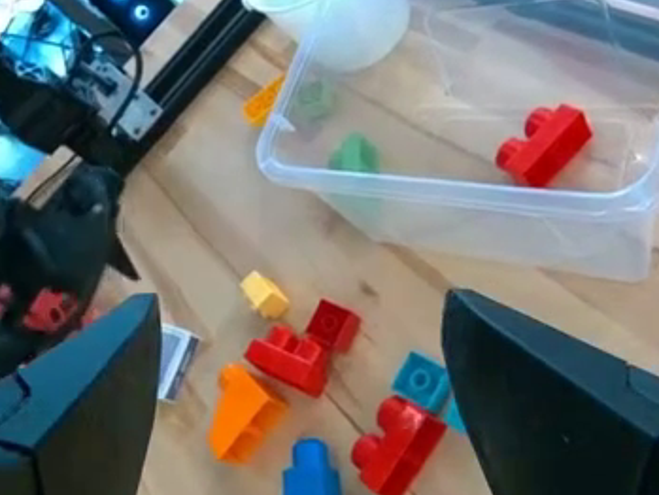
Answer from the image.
Q: Looking at this photo, what's the depth of point [59, 136]?
A: 0.649 m
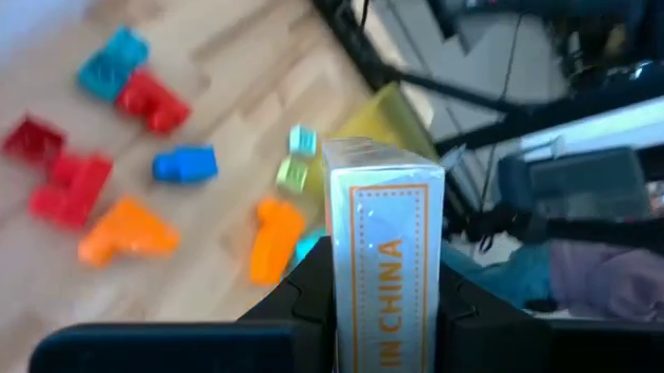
Q: Looking at this photo, what's the depth of point [1, 197]?
A: 0.265 m
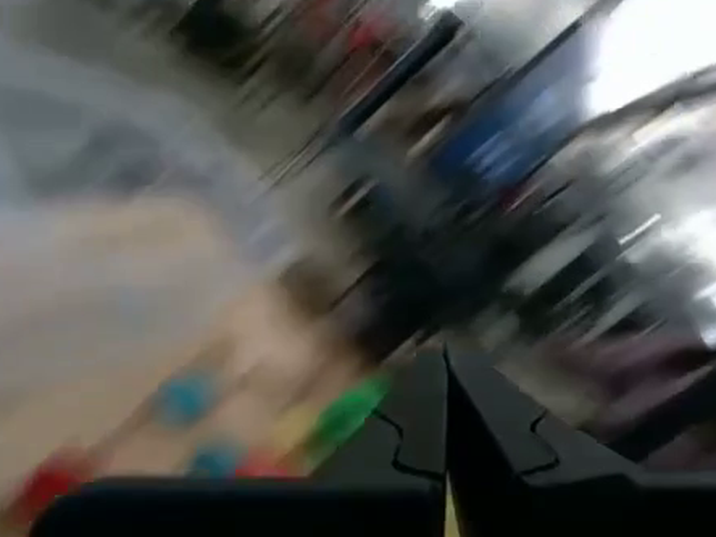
Q: Looking at this photo, what's the depth of point [368, 460]?
A: 0.061 m
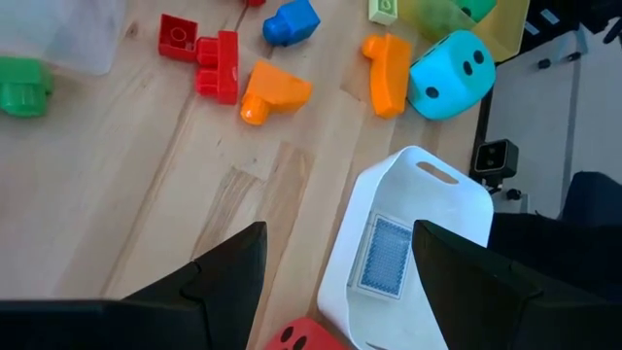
Q: Looking at this photo, what's the depth of point [370, 328]?
A: 0.343 m
